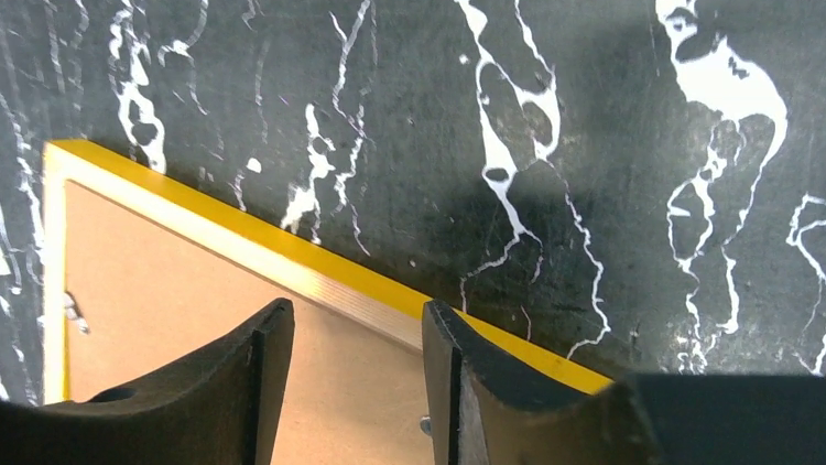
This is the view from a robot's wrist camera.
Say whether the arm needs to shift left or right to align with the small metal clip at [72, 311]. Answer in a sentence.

The small metal clip at [72, 311] is positioned to the gripper's left.

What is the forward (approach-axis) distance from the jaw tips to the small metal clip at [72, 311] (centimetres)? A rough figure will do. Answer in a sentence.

To be level with the small metal clip at [72, 311], the gripper must still advance 5 cm.

